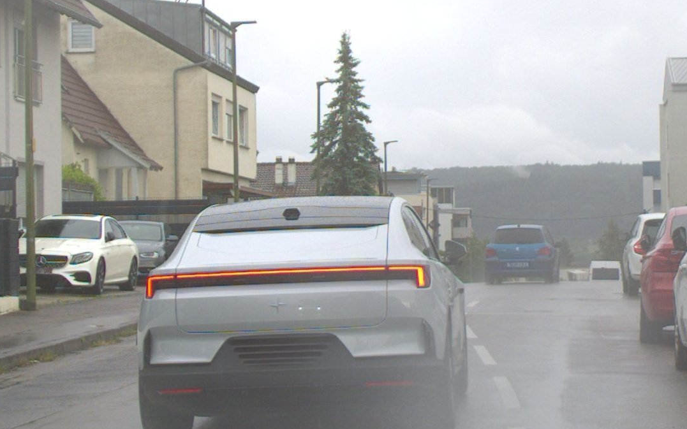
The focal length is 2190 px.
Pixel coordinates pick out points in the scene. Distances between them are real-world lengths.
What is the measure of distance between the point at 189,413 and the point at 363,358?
3.45ft

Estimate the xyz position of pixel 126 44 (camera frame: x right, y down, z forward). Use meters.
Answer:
(-6.87, -5.33, 69.14)

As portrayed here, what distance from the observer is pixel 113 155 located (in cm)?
6361

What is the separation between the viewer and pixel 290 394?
12.6 meters

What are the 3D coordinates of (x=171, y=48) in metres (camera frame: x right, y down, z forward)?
(-5.43, -5.19, 68.88)

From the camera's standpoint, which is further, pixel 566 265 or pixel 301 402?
pixel 566 265

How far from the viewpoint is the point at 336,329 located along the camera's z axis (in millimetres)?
12628

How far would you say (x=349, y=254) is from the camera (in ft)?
42.6

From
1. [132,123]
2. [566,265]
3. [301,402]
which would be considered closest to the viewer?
[301,402]

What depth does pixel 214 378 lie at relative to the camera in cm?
1266

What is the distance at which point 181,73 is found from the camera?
226 ft

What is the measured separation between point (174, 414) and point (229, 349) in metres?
0.49

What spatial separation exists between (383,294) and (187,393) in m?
1.28

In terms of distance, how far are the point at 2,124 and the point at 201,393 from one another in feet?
102

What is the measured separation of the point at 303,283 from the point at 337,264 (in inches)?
10.1

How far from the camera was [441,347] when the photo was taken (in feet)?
42.5

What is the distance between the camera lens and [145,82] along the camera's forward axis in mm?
69009

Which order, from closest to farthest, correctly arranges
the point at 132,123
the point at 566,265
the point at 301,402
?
the point at 301,402, the point at 566,265, the point at 132,123

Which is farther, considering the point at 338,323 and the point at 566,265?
the point at 566,265

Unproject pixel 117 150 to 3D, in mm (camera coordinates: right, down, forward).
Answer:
(-6624, -1856, 63888)

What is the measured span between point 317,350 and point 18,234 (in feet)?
63.0

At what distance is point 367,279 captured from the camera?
12.7 m
